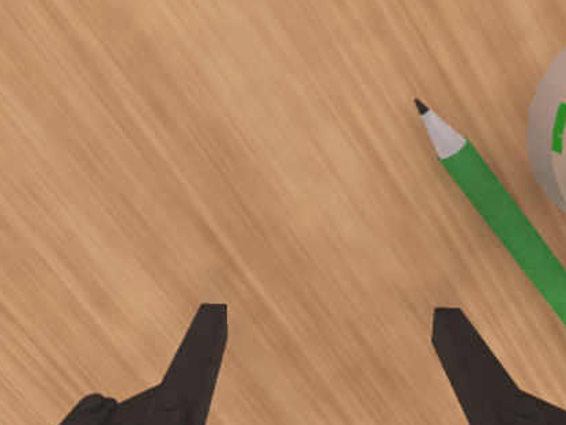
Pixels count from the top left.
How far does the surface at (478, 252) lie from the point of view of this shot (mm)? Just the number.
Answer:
151
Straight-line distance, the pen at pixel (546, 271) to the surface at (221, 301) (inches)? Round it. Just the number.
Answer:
4
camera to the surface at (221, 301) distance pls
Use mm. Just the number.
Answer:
159
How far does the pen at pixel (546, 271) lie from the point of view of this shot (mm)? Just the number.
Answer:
141
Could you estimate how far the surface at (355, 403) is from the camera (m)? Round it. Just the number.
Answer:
0.17
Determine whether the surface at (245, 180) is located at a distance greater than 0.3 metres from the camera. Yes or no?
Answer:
no
